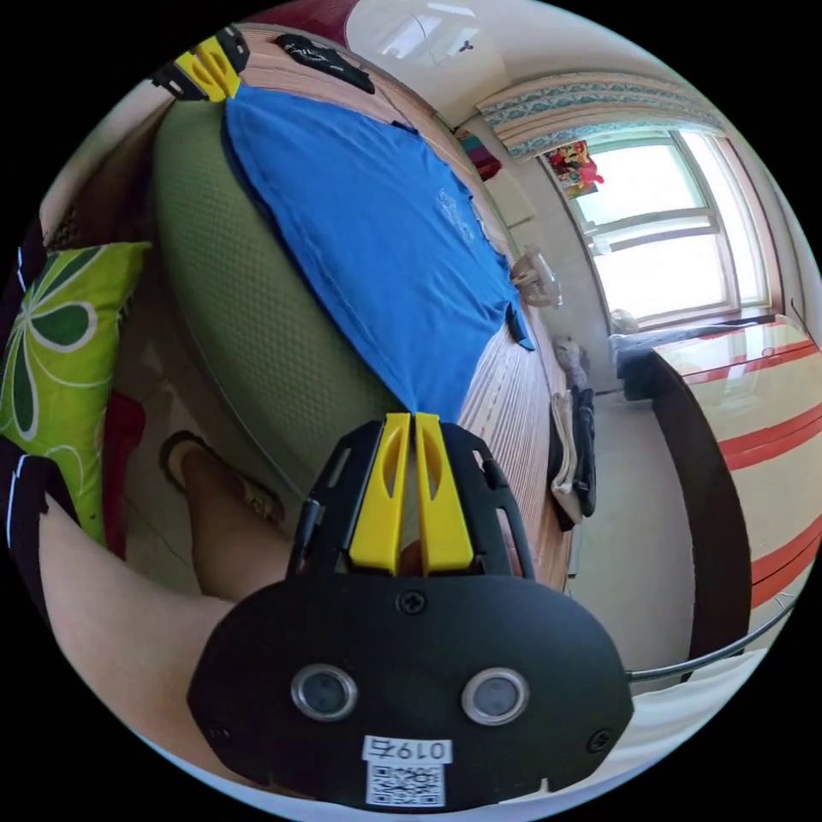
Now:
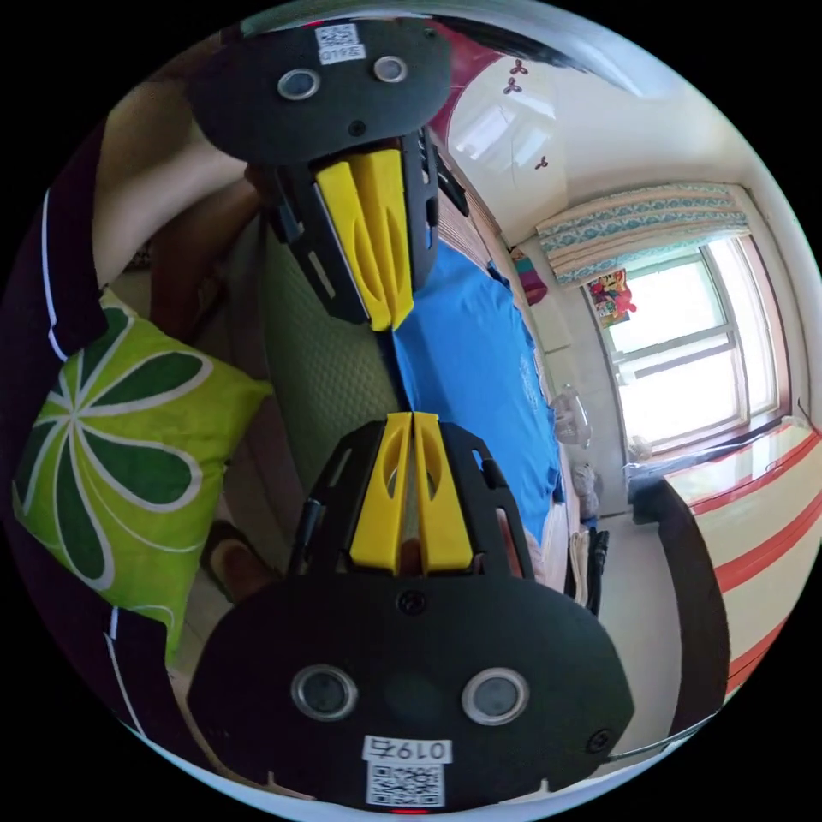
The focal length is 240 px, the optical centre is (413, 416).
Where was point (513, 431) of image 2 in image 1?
[409, 228]
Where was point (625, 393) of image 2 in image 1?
[601, 264]
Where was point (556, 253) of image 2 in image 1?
[503, 126]
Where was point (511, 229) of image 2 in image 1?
[449, 110]
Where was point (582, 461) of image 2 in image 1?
[564, 334]
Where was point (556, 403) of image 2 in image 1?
[519, 264]
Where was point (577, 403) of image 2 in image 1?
[540, 260]
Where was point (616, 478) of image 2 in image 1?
[603, 352]
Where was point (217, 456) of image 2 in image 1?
[110, 303]
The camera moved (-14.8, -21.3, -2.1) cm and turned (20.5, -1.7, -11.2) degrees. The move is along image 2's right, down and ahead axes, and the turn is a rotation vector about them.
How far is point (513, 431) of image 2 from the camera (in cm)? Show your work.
In image 1: (409, 228)
Lens distortion: too large to triangulate
Depth ≈ 46.5 cm
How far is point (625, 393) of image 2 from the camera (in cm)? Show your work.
In image 1: (601, 264)
Lens distortion: too large to triangulate
Depth ≈ 202.0 cm
